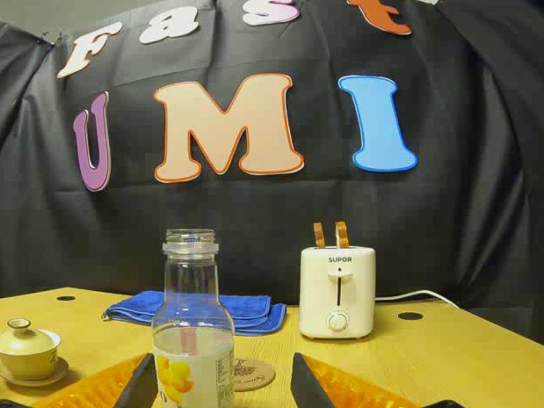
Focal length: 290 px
1. I'd like to know the distance between the spot at pixel (x=97, y=109) and the bottle near (x=192, y=346). I need it in cm.
87.1 cm.
2. Depth to the spot at pixel (x=247, y=140), please. I need it in cm.
66.9 cm.
3. How far from the camera would you say the bottle near (x=192, y=346) is, in cm?
14.9 cm.
4. Compute the depth of the spot at pixel (x=16, y=253) in camera coordinates. I need it in cm.
70.6 cm.
5. Tell me which of the spot at pixel (x=90, y=85) and the spot at pixel (x=366, y=164) is more distant from the lens.
The spot at pixel (x=90, y=85).
6. Guess how far the spot at pixel (x=97, y=109) is from the lens. I need it in cm.
71.1 cm.
7. distance from camera to the spot at pixel (x=188, y=46), in cm?
72.6 cm.
